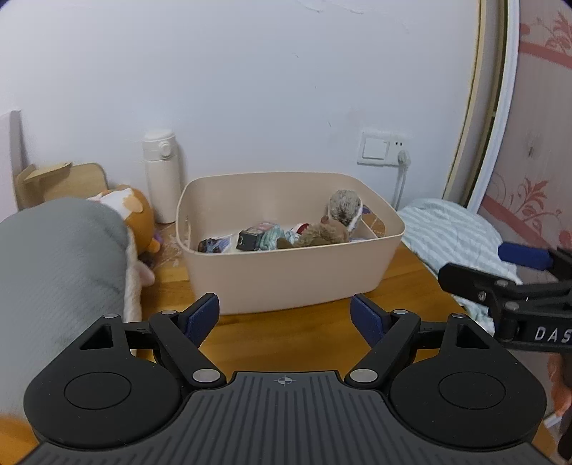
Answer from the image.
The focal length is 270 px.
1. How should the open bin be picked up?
Grip it firmly by its rim or opposite sides and keep it level so the items inside don't spill.
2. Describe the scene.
A cream-colored open bin holding several small soft-looking items sits on a wooden tabletop against a plain pale wall. Around it are a white cylinder, an orange and white plush-like object, a gray rounded form on the left and a wall outlet on the right. Black gripper parts fill the bottom of the view, and another black device with a hand near it is at the right edge.
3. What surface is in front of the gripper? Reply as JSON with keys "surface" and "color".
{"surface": "wooden tabletop", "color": "brown"}
4. Between the point at (389, 226) and the point at (438, 179), what's the distance? Give it in cm. A rough figure will do. Format: JSON
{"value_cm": 53}
5. how far apart the point at (289, 131) and the beige container at (286, 275)
Give it in cm. A rough figure will do. Format: JSON
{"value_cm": 36}
6. Q: distance between the point at (104, 304) and the point at (367, 124)? Give it in cm. A rough figure will do. Format: JSON
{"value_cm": 62}
